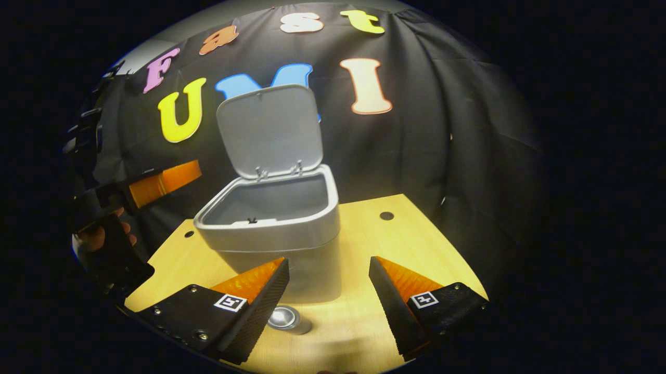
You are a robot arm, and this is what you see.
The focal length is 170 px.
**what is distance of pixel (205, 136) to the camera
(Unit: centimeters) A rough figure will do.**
47 centimeters

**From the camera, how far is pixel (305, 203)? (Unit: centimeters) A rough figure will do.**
38 centimeters

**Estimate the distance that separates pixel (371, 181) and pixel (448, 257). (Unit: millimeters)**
462 millimeters

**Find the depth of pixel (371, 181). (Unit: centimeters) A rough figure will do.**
69 centimeters

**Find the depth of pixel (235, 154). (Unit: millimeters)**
302 millimeters

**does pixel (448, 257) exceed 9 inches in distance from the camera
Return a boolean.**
true

